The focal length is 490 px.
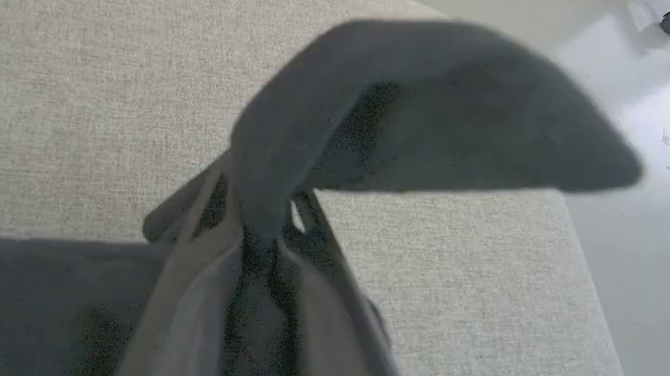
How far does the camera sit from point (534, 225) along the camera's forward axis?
0.899 ft

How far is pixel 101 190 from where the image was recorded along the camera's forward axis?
0.161 m

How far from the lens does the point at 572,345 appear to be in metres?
0.253

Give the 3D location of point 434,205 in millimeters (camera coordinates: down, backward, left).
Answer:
(7, -246, -45)

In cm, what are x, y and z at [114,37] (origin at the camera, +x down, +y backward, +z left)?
(-6.4, -19.0, 9.4)

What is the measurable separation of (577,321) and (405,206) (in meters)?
0.100

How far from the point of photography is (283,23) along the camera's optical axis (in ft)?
0.790

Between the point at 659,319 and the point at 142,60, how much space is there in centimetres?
69.0

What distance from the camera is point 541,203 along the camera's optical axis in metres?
0.283

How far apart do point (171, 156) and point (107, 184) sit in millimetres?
27

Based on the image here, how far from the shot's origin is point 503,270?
0.252 m

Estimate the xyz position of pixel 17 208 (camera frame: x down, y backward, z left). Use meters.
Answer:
(0.008, -0.145, 0.103)

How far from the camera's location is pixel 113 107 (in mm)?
176

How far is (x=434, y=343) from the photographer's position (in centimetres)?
21.4

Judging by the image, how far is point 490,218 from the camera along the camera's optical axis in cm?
26.2

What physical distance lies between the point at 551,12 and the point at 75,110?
996mm

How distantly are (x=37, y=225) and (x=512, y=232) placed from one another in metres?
0.217
